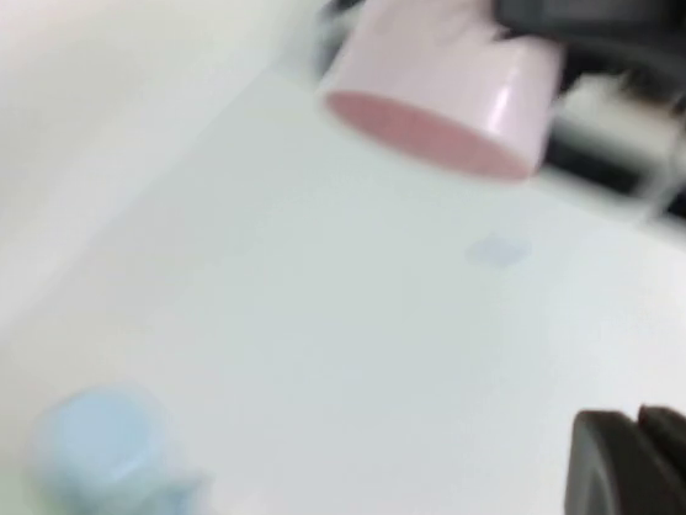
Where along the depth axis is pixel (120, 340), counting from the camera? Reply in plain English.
Its depth is about 57.2 cm.
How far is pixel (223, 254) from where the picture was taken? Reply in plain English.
Roughly 66.1 cm.
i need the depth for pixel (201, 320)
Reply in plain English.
Roughly 60.2 cm.
